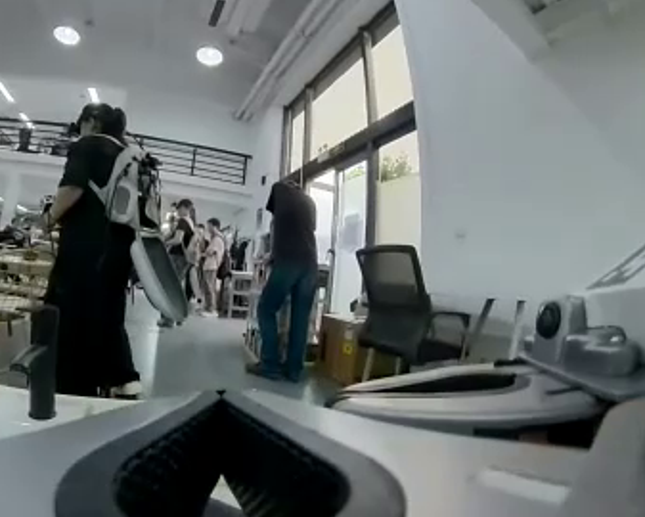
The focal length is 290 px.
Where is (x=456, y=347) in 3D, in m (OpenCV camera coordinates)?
(0.785, 0.499, 1.688)

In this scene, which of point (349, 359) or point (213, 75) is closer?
point (349, 359)

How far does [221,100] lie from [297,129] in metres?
2.12

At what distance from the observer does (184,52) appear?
4839 millimetres

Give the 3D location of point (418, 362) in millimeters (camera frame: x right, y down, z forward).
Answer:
(514, 532, 1531)

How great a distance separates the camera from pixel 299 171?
5094mm

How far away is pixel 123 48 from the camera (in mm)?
4204

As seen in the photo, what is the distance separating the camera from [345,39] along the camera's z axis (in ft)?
13.31

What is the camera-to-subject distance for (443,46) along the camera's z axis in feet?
8.05

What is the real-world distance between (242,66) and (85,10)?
3.50 meters

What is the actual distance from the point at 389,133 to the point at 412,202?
89.6 centimetres

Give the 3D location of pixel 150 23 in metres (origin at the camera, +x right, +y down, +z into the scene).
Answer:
(-2.981, -4.732, 3.972)

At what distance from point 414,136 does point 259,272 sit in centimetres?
228.0

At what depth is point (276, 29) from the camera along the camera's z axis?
4547 mm

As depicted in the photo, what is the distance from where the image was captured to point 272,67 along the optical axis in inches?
188.58

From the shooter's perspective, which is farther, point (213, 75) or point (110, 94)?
point (213, 75)

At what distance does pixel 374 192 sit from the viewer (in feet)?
11.91

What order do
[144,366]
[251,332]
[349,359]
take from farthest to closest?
[251,332] > [349,359] > [144,366]

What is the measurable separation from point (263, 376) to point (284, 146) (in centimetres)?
502.1

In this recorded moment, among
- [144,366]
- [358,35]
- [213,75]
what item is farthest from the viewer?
[213,75]

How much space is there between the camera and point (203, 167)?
577.4cm

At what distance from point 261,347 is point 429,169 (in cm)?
210.8

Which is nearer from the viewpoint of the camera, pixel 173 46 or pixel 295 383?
pixel 295 383
